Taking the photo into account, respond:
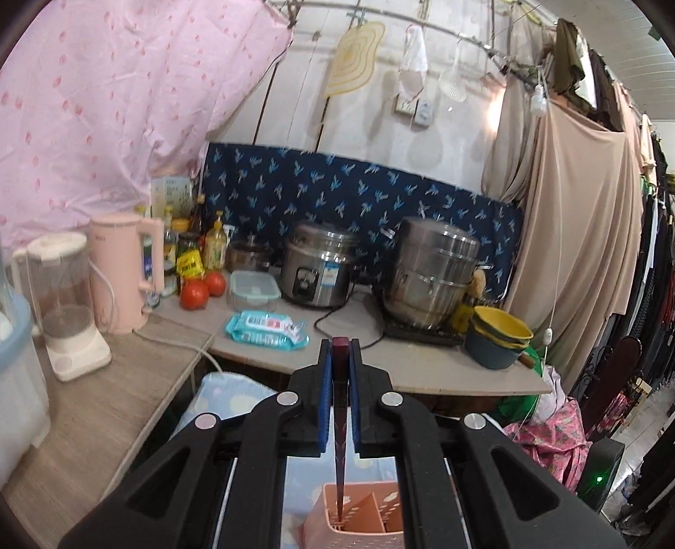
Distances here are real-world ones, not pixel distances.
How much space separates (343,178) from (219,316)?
686 mm

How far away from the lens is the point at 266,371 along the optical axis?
57.5 cm

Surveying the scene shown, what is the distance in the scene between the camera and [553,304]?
99.0 cm

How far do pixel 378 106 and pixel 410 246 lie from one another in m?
0.710

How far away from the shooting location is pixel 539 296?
978 mm

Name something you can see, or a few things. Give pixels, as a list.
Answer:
- dark red chopstick (339, 430)

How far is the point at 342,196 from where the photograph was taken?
3.375 ft

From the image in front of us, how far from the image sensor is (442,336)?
79.3 cm

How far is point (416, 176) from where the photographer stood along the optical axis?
999mm

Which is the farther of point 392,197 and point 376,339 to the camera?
point 392,197

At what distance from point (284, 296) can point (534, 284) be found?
1074mm

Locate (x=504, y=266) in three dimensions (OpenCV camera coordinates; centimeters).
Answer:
(73.4, -3.8, 100.8)

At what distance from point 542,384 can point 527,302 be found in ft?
1.494

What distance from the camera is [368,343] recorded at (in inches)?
29.11

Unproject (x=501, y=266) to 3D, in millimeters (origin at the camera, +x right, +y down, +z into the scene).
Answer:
(710, -34, 1007)

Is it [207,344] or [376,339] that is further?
[376,339]

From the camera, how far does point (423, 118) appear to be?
1.004 metres
